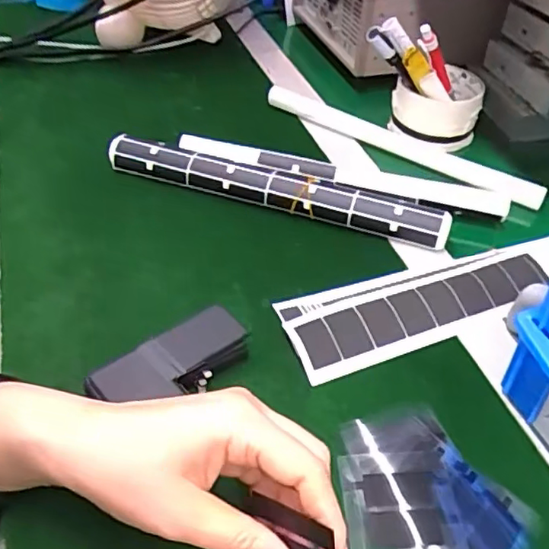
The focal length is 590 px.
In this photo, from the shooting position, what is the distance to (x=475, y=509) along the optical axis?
0.33 meters

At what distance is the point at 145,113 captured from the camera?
2.114ft

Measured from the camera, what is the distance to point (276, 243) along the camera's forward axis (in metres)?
0.48

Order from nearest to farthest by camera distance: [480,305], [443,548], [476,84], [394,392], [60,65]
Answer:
1. [443,548]
2. [394,392]
3. [480,305]
4. [476,84]
5. [60,65]

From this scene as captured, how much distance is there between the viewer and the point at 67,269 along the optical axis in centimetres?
45.3

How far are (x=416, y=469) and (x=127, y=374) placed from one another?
0.580 feet

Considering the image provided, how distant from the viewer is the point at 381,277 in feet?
1.49

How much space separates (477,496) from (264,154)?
0.33m

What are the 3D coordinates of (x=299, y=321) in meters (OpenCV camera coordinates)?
(0.017, 0.033, 0.412)

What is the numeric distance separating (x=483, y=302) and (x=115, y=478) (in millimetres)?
295

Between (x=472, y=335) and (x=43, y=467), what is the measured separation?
0.30 meters

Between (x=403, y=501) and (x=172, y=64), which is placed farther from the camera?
(x=172, y=64)

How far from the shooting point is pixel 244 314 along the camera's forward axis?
0.44 m

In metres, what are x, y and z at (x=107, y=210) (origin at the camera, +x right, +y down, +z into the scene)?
(-0.138, -0.053, 0.494)

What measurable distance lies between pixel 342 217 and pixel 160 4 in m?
0.36

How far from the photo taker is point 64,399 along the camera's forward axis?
11.48 inches

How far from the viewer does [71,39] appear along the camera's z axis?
2.312ft

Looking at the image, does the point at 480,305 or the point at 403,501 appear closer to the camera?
the point at 403,501

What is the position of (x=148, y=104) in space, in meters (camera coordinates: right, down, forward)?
(-0.139, -0.188, 0.658)

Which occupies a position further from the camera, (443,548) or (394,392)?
(394,392)

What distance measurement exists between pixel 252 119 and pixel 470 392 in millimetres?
385

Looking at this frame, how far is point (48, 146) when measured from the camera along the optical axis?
0.57 metres

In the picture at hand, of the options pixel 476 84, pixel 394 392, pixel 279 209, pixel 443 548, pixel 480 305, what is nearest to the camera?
pixel 443 548
